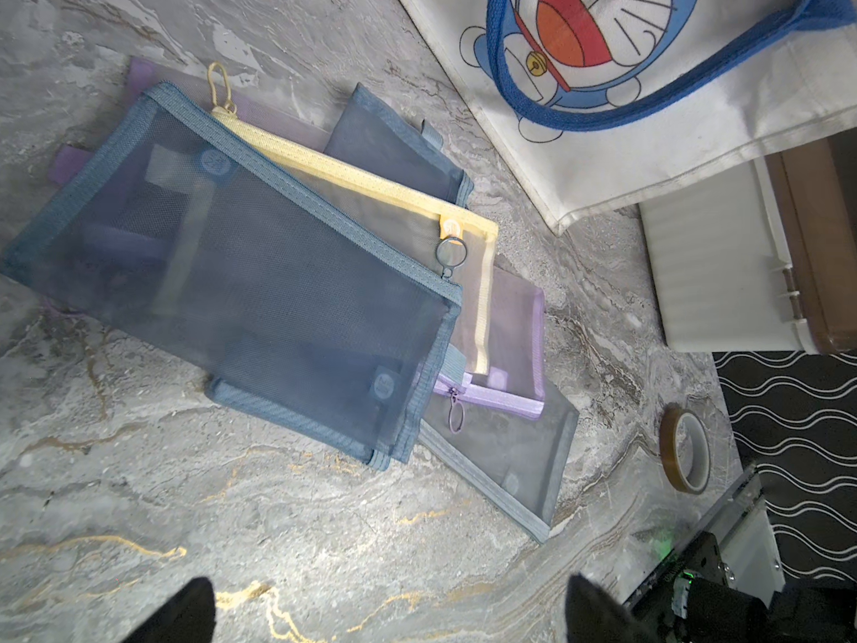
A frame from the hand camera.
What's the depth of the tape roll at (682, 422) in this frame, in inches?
17.4 inches
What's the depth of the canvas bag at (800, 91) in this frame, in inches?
8.6 inches
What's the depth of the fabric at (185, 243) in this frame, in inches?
8.0 inches
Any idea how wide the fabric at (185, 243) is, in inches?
4.4 inches
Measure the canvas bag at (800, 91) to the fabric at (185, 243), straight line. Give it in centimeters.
36.7 centimeters
